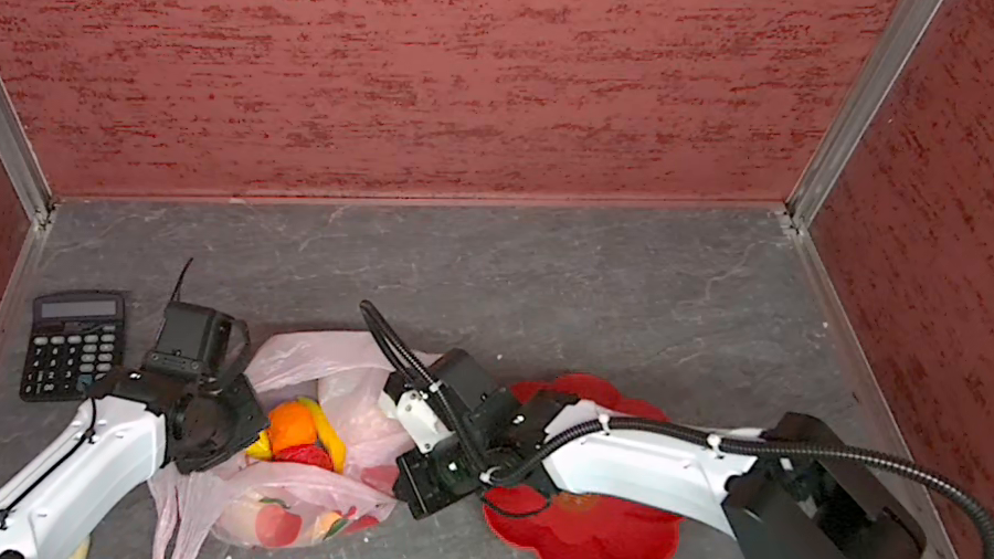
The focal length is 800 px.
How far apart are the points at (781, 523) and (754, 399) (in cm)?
59.3
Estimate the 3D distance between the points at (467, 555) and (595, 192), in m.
0.62
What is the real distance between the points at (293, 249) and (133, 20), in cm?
37.9
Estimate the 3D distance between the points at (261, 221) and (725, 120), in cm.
69.8
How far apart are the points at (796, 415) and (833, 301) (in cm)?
78.2
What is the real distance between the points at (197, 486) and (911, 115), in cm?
100.0
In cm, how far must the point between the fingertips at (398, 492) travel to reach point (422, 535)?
6.0
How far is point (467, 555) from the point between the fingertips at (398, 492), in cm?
10.5
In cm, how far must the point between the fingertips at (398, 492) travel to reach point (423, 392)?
20.2
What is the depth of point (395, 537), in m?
0.91
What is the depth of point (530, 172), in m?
1.23
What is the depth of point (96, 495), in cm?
54.4
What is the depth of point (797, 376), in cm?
105.6
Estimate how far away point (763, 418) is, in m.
1.01
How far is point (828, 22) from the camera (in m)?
1.03
